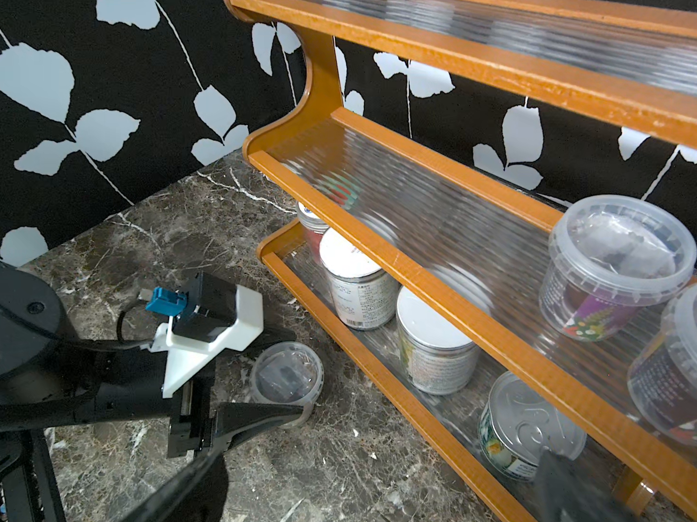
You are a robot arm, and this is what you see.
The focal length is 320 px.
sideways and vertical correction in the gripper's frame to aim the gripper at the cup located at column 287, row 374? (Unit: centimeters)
9.4 cm left, 13.9 cm down.

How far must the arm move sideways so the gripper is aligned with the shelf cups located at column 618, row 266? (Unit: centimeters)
13.2 cm right.

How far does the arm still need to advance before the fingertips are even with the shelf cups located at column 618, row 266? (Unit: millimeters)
101 mm.

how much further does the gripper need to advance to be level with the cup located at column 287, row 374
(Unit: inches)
7.7 in.

